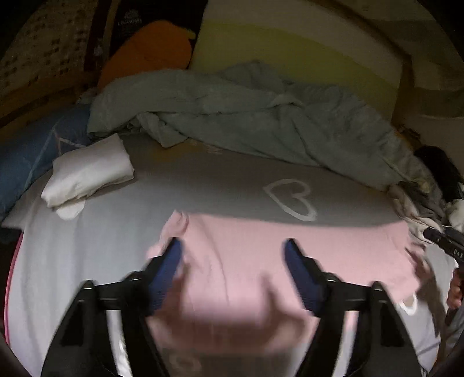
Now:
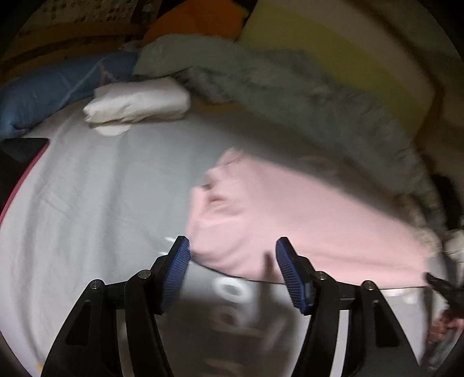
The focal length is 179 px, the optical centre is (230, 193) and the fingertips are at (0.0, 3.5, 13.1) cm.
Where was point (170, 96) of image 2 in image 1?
[113, 163]
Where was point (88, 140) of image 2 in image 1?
[52, 226]
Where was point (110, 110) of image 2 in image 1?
[62, 194]
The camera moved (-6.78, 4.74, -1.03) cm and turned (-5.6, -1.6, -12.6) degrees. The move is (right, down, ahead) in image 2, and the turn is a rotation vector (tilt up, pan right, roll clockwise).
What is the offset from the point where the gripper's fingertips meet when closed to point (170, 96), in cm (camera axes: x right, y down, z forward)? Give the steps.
Same point in image 1: (113, 163)
Lens distortion: too large to triangulate
Estimated depth ≈ 25.1 cm
Right of the camera ≈ -9.9 cm
Down from the camera ≈ -16.1 cm
Offset = (right, down, depth) - fingertips = (-9.9, -16.1, 25.1) - (0.0, 3.5, 13.1) = (-9.9, -19.6, 12.0) cm
Would the fingertips close on that exact spot? no
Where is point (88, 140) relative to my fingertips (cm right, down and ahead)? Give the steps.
Same point in image 1: (52, 226)
Lens distortion: too large to triangulate
Estimated depth ≈ 17.9 cm
Right of the camera ≈ -19.6 cm
Down from the camera ≈ -7.3 cm
Offset = (right, down, depth) - fingertips = (-19.6, -7.3, 17.9) - (0.0, 3.5, 13.1) = (-19.6, -10.8, 4.8) cm
Would the fingertips close on that exact spot? no
